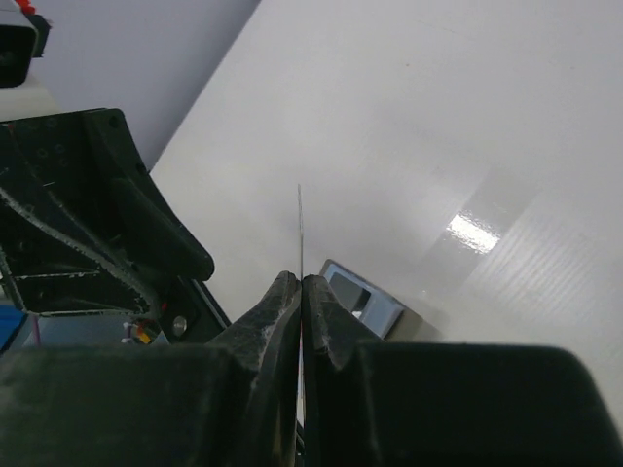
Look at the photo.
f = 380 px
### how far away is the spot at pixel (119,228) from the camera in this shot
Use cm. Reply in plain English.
Depth: 24.5cm.

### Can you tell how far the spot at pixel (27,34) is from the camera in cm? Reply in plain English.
Close to 19.0cm.

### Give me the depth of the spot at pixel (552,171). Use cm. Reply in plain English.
34.8cm.

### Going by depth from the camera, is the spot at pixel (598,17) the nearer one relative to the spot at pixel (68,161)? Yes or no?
No

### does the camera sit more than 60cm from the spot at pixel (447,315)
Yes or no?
No

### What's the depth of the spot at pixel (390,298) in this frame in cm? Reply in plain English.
It's 39.8cm away.

